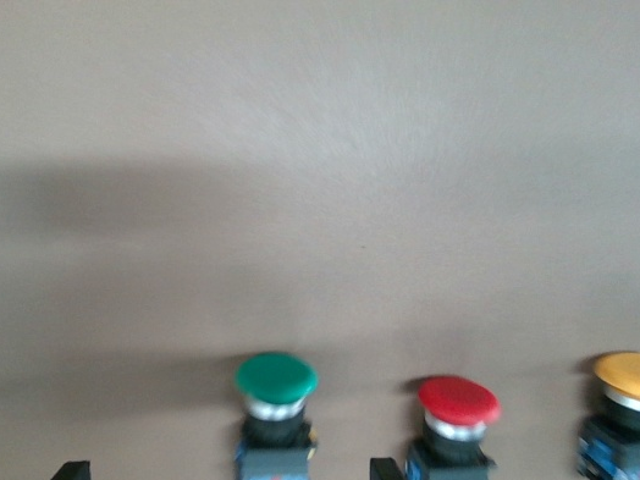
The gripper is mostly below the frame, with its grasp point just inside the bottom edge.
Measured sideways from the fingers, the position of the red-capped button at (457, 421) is 4.1 in right.
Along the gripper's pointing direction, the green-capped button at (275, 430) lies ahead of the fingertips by 2.2 in.
